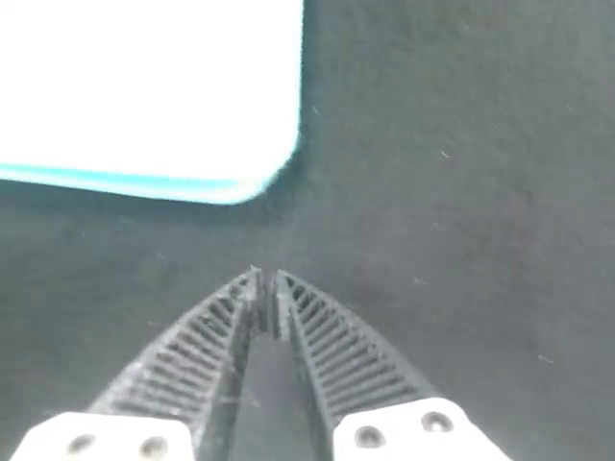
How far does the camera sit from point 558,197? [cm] approx. 19.7 centimeters
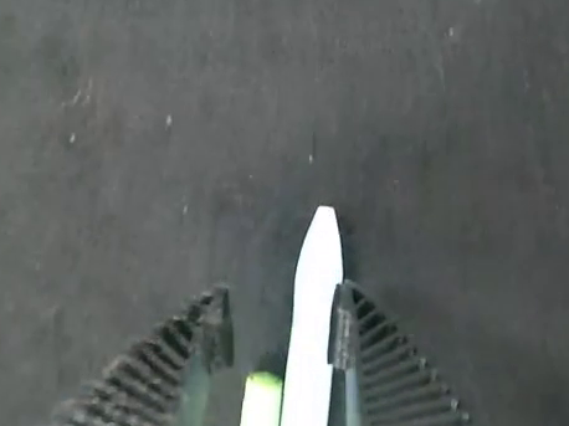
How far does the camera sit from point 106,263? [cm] approx. 14.1 centimeters
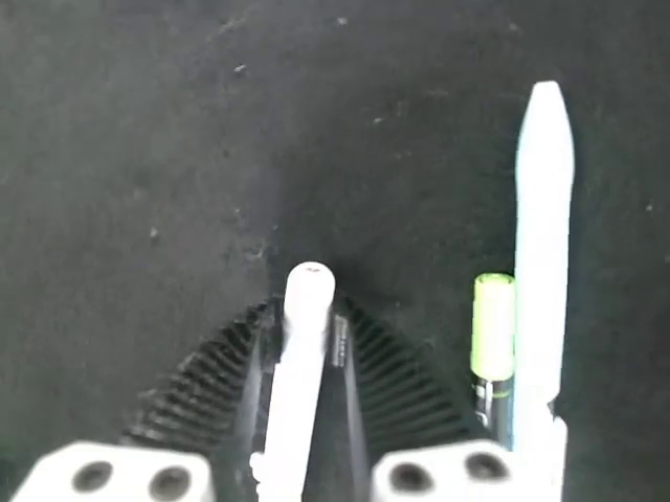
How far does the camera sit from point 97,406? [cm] approx. 14.9 centimeters
